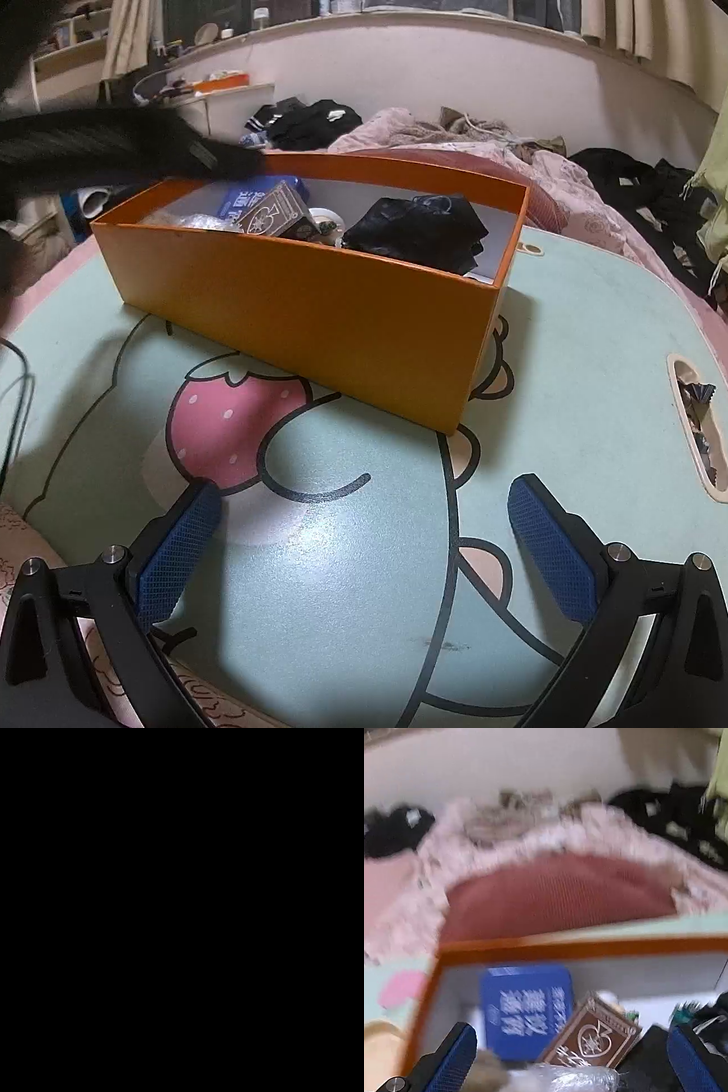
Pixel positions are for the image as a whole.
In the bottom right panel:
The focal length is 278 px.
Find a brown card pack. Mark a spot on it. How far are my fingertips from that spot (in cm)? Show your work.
Where the fingertips would meet: pixel (569, 1024), depth ≈ 13.1 cm
Brown card pack: pixel (589, 1043), depth ≈ 15.7 cm
Ahead = object depth - fingertip depth = 15.7 - 13.1 = 2.6 cm
Right of the fingertips ≈ 1.2 cm
Down from the fingertips ≈ 1.9 cm
Straight-line distance = √(ahead² + right² + down²) = √(2.6² + 1.2² + 1.9²) = 3.4 cm
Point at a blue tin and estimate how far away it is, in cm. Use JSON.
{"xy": [526, 1007], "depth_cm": 17.8}
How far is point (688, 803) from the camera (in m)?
0.99
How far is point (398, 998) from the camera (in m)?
0.23
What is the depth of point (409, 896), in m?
0.58
